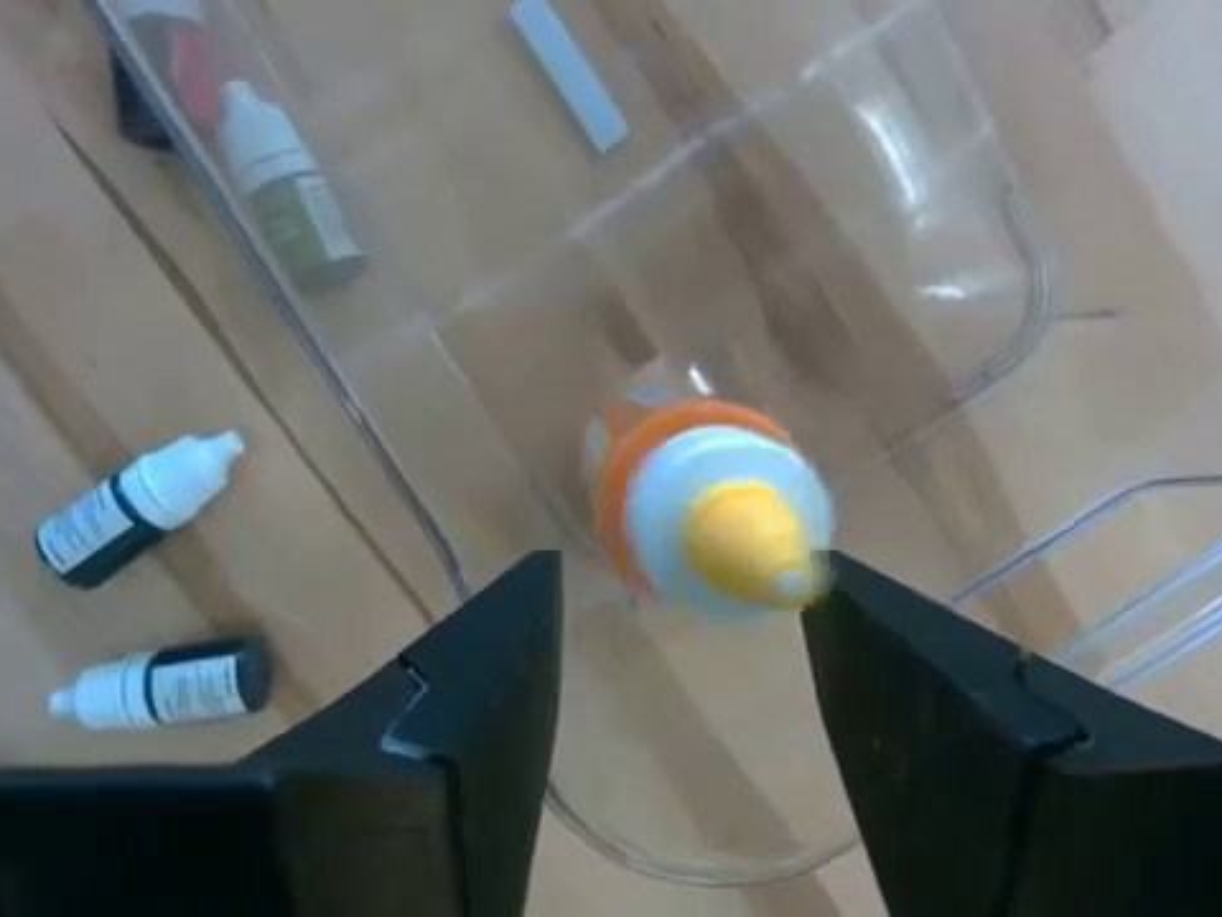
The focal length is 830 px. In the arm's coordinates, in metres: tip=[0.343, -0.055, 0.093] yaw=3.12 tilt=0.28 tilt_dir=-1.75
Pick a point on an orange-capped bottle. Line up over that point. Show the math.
Orange-capped bottle: at (709, 518)
Where the gripper would land: (703, 598)
Offset right in the picture ≈ -0.001 m
Offset up in the picture ≈ 0.012 m
Picture right, in the arm's axes = (cos(yaw), sin(yaw)) = (cos(3.12), sin(3.12)) = (-1.000, 0.022)
Picture up, in the arm's axes = (-sin(yaw), cos(yaw)) = (-0.022, -1.000)
Move = offset right × picture right + offset up × picture up = -0.001 × (-1.000, 0.022) + 0.012 × (-0.022, -1.000) = (0.001, -0.012) m
New position = tip + move = (0.343, -0.055) + (0.001, -0.012) = (0.344, -0.067) m
Length of the move = √(0.001² + (-0.012)²) = 0.012 m
Lined up to begin with (within 0.02 m)? 0.012 < 0.02, so yes
